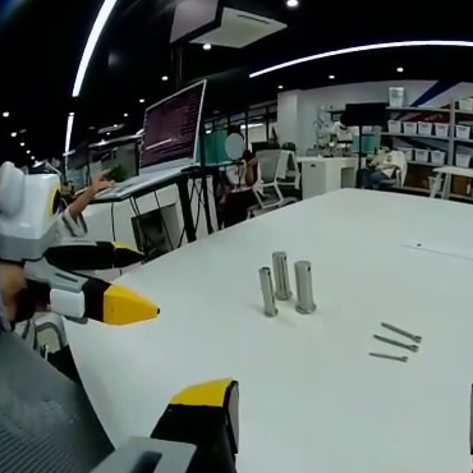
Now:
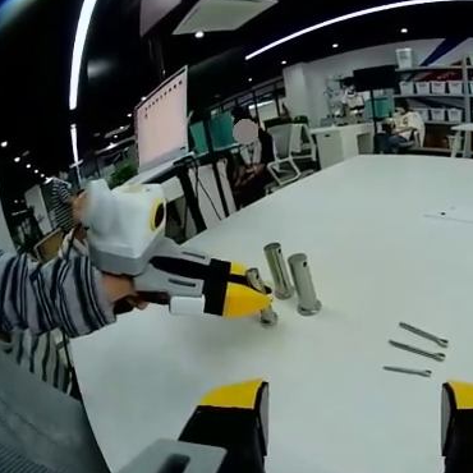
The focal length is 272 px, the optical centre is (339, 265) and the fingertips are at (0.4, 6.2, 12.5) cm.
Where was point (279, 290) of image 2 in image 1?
[279, 293]
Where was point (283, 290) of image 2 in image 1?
[282, 293]
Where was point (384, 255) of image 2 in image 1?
[368, 273]
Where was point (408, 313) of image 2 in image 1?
[388, 317]
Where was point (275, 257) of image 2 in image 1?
[281, 263]
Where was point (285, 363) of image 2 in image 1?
[285, 352]
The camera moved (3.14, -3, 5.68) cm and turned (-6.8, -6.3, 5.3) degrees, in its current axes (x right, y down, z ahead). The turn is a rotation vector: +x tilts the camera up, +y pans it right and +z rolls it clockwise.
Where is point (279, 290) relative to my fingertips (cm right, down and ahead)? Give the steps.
Match in image 1: (279, 293)
Lens distortion: small
With the camera's turn undone = (279, 293) rotated by (6.8, 6.3, -5.3) degrees = (311, 264)
Parallax in x = 311 - 279 = 32 px
Pixels from centre = 311 - 339 = -28 px
Depth = (focal length * move right - pixels from centre * move ahead) / parallax = (272 * 3.14 - (-28) * 5.68) / 32 = (854.08 - (-159.04)) / 32 = 1013.12 / 32 = 31.7 cm
Right of the camera ~ -7.2 cm
Down from the camera ~ 3.0 cm
From the fingertips = (right, down, depth) - fingertips = (-7.2, 3.0, 31.7) - (0.4, 6.2, 12.5) = (-7.6, -3.2, 19.2) cm
If I closed now, would that point be between the fingertips? no
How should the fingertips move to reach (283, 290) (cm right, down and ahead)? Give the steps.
Match in image 1: (282, 293)
Lens distortion: small
With the camera's turn undone = (282, 293) rotated by (6.8, 6.3, -5.3) degrees = (314, 264)
Parallax in x = 314 - 283 = 31 px
Pixels from centre = 314 - 339 = -25 px
Depth = (focal length * move right - pixels from centre * move ahead) / parallax = (272 * 3.14 - (-25) * 5.68) / 31 = (854.08 - (-142)) / 31 = 996.08 / 31 = 32.1 cm
Right of the camera ~ -6.8 cm
Down from the camera ~ 3.1 cm
From the fingertips = (right, down, depth) - fingertips = (-6.8, 3.1, 32.1) - (0.4, 6.2, 12.5) = (-7.2, -3.1, 19.6) cm
If I closed now, would that point be between the fingertips? no
